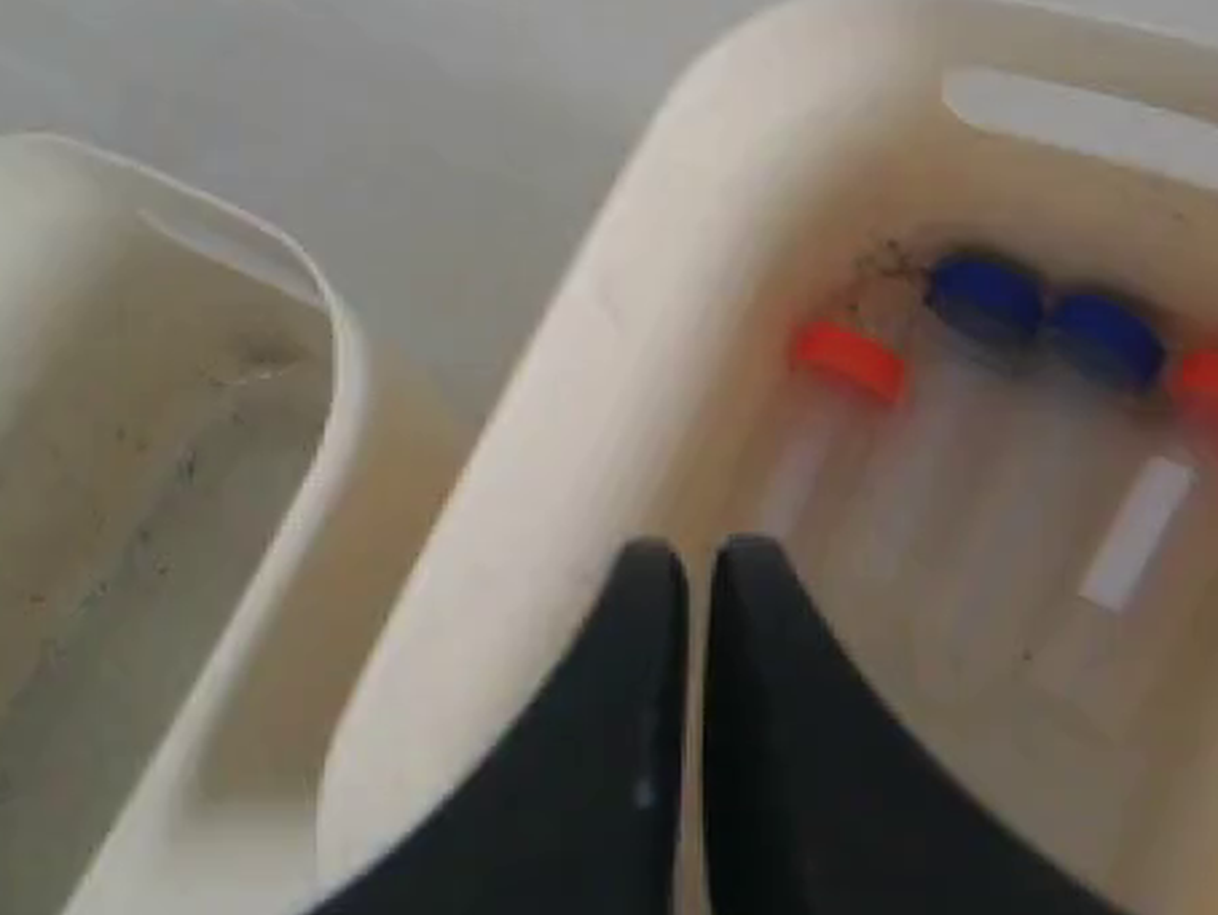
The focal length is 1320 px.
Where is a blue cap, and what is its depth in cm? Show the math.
Pixel: (1095, 331)
Opposite edges: (1051, 312), (1159, 366)
Size in pixels = sqrt((1159 - 1051)**2 + (366 - 312)**2) = 121 px
Real size ~ 3.4 cm
Distance from the camera = focal length * real size / size in pixels = 1320 * 3.4 / 121 = 37.1 cm
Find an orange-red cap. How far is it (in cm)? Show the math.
Pixel: (833, 350)
Opposite edges: (795, 335), (904, 380)
Size in pixels = sqrt((904 - 795)**2 + (380 - 335)**2) = 118 px
Real size ~ 3.6 cm
Distance from the camera = focal length * real size / size in pixels = 1320 * 3.6 / 118 = 40.3 cm
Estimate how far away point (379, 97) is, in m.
0.538
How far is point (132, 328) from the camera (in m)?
0.443
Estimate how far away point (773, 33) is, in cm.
32.2
